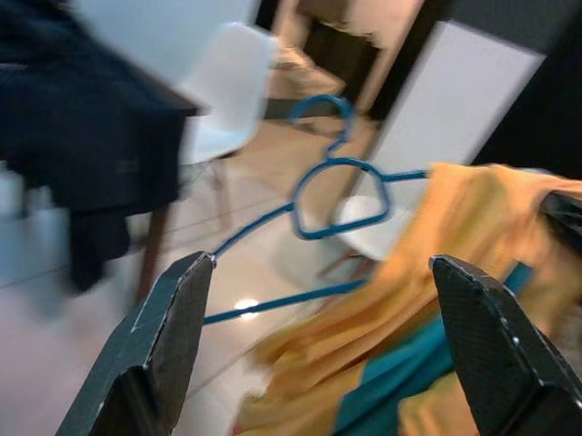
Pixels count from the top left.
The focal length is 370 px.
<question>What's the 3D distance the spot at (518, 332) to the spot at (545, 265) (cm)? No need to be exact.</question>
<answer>19</answer>
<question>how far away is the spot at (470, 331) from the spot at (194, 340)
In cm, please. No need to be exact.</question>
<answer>7</answer>
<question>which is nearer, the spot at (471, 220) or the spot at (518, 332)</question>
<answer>spot at (518, 332)</answer>
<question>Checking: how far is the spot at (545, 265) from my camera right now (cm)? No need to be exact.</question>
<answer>23</answer>
